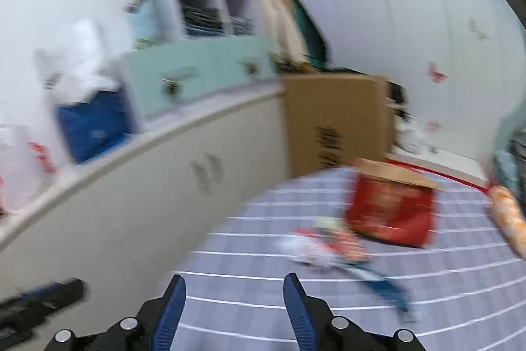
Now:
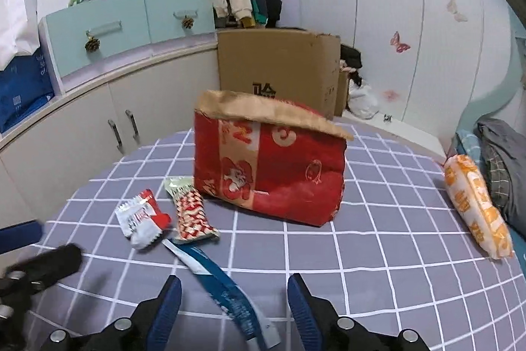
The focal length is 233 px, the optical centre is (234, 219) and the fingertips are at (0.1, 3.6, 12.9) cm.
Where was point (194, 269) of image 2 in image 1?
[371, 279]
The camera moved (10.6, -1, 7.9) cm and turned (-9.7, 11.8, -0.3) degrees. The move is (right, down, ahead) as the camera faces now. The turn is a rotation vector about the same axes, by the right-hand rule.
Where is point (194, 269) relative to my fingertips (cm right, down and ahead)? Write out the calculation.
In image 1: (371, 279)
Lens distortion: too large to triangulate
Depth by eye ≈ 14.7 cm
Right of the camera = (x - centre x) * depth / focal length = (194 - 234) * 14.7 / 233 = -2.5 cm
Down from the camera = (y - centre y) * depth / focal length = (269 - 219) * 14.7 / 233 = 3.2 cm
Offset = (right, down, depth) - fingertips = (-2.5, 3.2, 14.7) - (0.1, 3.6, 12.9) = (-2.6, -0.4, 1.8) cm
Would the fingertips close on that exact spot? no
